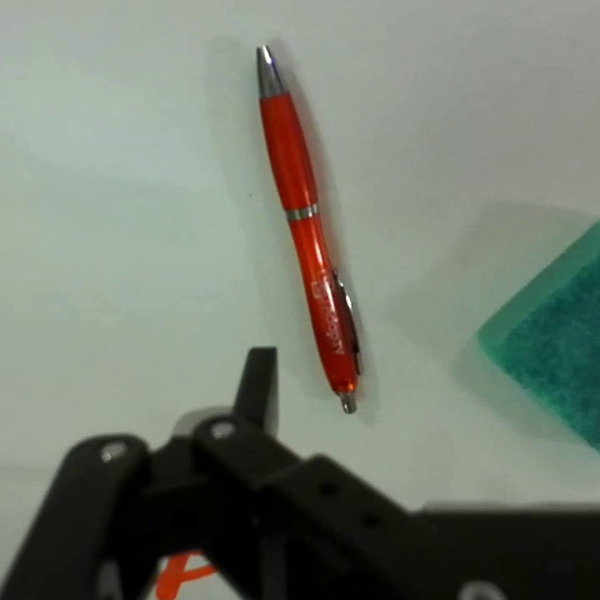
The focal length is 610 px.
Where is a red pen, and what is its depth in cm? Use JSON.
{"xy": [306, 242], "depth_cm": 22.0}
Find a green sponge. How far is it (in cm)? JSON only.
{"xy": [587, 334], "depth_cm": 21.6}
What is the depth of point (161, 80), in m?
0.21
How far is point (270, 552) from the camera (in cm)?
9.7
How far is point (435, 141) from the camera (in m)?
0.21
